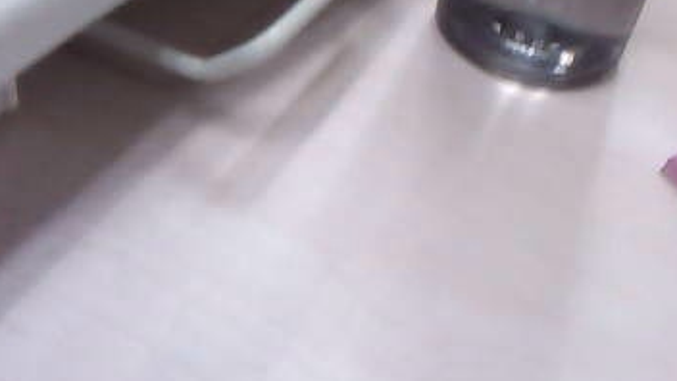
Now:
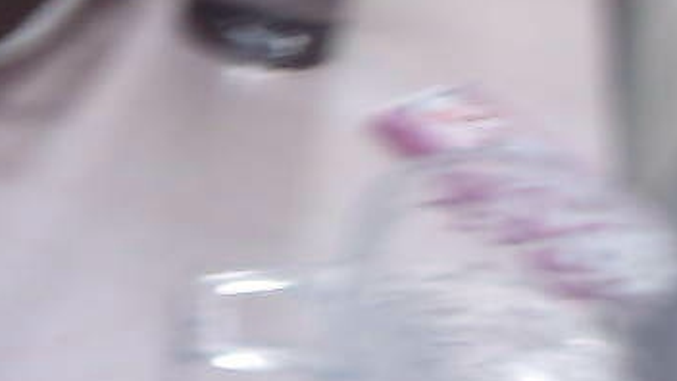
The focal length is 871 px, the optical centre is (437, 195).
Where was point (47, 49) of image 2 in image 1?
[297, 50]
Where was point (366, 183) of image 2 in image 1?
[660, 245]
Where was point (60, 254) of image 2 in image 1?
[287, 310]
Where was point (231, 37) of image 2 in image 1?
[503, 46]
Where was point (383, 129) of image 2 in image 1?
out of view
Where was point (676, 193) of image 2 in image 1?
out of view
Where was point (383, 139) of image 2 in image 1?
out of view
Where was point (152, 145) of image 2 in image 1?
[404, 175]
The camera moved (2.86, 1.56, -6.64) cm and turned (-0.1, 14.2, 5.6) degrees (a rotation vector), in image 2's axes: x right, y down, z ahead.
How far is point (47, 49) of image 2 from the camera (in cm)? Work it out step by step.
Match in image 1: (297, 50)
Lens distortion: small
With the camera's turn undone = (297, 50) rotated by (0.1, -14.2, -5.6) degrees = (46, 64)
Parallax in y = 64 - 49 = 15 px
Pixels from centre = 64 - 195 = -131 px
Depth = (focal length * move down - pixels from centre * move ahead) / parallax = (871 * 1.56 - (-131) * (-6.64)) / 15 = (1358.76 - 869.84) / 15 = 488.92 / 15 = 32.6 cm
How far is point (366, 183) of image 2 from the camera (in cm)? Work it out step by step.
Match in image 1: (660, 245)
Lens distortion: small
With the camera's turn undone = (660, 245) rotated by (0.1, -14.2, -5.6) degrees = (443, 231)
Parallax in x = 443 - 366 = 77 px
Pixels from centre = 443 - 437 = 6 px
Depth = (focal length * move right - pixels from centre * move ahead) / parallax = (871 * 2.86 - 6 * (-6.64)) / 77 = (2491.06 - (-39.84)) / 77 = 2530.9 / 77 = 32.9 cm
